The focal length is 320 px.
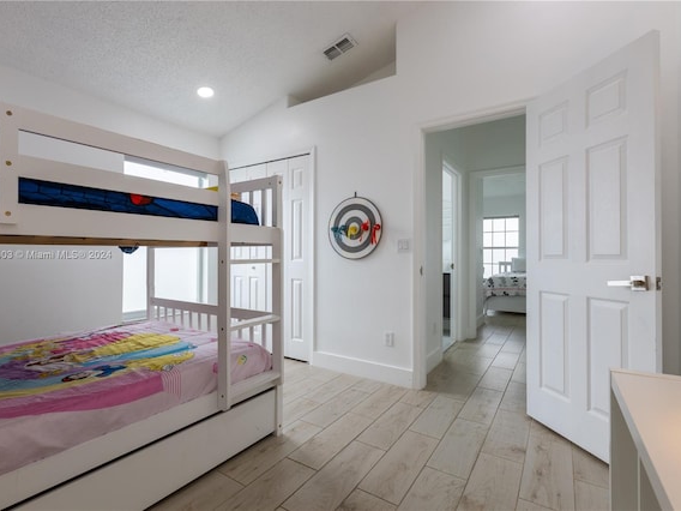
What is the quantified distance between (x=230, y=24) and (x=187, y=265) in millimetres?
2564

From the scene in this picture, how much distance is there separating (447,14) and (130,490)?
3.35 meters

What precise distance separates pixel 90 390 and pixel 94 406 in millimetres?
80

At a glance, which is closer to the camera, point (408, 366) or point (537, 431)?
point (537, 431)

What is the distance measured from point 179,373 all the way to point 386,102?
8.09 ft

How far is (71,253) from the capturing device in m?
2.73

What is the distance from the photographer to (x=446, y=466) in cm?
157

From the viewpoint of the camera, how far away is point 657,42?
1.40 m

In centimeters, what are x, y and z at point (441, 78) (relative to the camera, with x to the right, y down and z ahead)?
(77, -134, 242)

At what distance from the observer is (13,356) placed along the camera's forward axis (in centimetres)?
159

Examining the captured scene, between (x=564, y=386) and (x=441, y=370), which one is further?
(x=441, y=370)

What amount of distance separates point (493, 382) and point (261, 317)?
198 cm

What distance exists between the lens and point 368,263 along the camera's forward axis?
2.78 metres

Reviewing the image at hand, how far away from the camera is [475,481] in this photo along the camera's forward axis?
4.80 feet

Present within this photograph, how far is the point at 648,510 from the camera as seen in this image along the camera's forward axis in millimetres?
810

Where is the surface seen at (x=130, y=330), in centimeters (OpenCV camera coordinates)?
(-139, 50, 212)

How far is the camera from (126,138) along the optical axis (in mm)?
1206

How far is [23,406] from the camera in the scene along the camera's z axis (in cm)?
107

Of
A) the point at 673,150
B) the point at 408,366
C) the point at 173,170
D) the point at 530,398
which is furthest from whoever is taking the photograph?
the point at 173,170

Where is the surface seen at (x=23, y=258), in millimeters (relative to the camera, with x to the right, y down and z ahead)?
(-2461, 23, 2490)

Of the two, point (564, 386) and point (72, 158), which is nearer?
point (564, 386)

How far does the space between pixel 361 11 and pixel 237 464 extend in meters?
3.12

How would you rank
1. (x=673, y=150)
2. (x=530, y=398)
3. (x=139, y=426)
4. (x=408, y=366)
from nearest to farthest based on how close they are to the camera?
(x=139, y=426) < (x=673, y=150) < (x=530, y=398) < (x=408, y=366)
